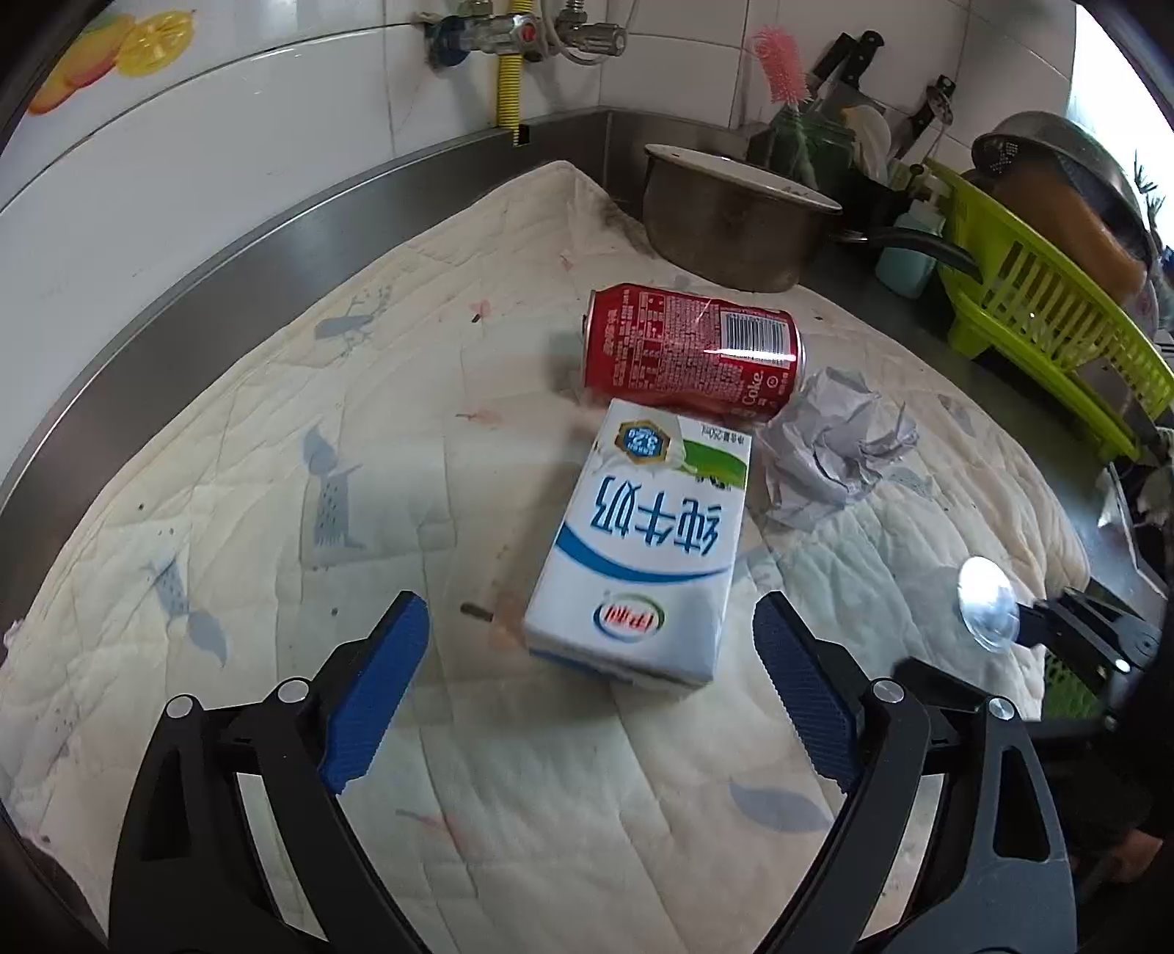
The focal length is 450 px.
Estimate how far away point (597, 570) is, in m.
0.146
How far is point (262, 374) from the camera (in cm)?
19.7
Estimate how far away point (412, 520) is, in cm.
20.1
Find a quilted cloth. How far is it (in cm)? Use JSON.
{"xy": [294, 456], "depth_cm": 21.6}
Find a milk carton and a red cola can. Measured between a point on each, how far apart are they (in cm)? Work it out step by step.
Milk carton: pixel (646, 544), depth ≈ 15.3 cm
Red cola can: pixel (690, 353), depth ≈ 20.2 cm
Offset in the image plane ≈ 8.5 cm
Depth offset = 20.2 - 15.3 = 4.9 cm
Total distance = √(offset in the image plane² + depth offset²) = √(8.5² + 4.9²) = 9.8 cm
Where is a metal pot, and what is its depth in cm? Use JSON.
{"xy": [734, 213], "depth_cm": 29.7}
